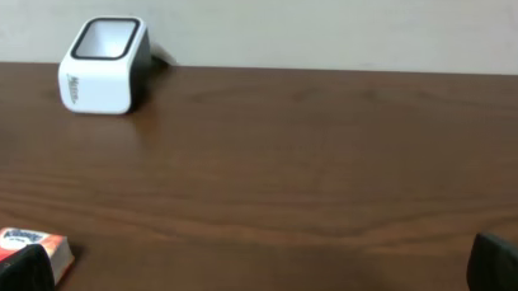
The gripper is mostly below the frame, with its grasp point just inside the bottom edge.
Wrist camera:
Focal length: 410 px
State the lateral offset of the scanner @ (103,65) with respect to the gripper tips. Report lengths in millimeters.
176 millimeters to the left
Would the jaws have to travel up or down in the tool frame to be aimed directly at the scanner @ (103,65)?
down
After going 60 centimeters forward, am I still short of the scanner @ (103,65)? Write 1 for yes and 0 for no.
0
